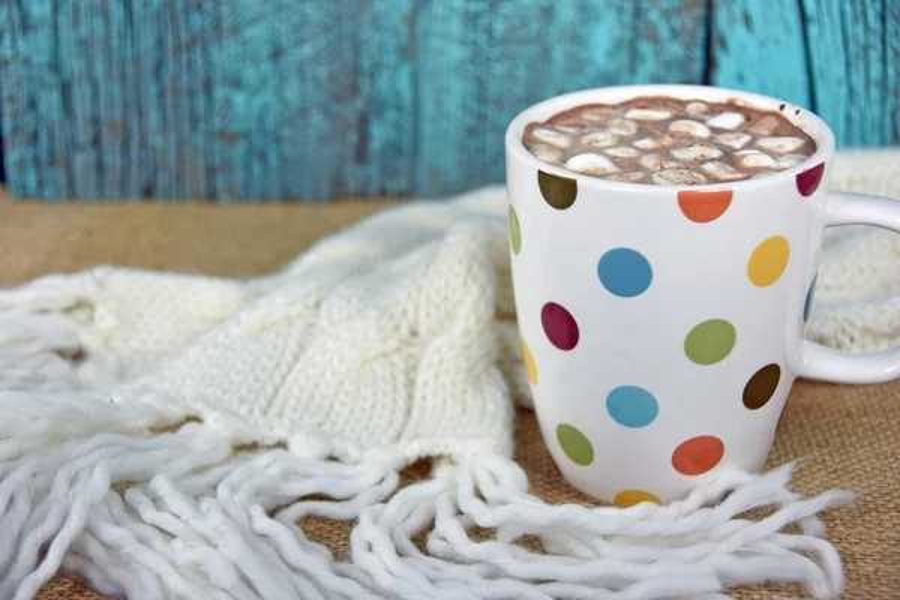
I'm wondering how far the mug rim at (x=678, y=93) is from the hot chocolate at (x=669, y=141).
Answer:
Roughly 0.038 metres
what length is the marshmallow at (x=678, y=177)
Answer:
Roughly 0.014 metres
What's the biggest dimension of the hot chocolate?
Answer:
Roughly 0.080 metres
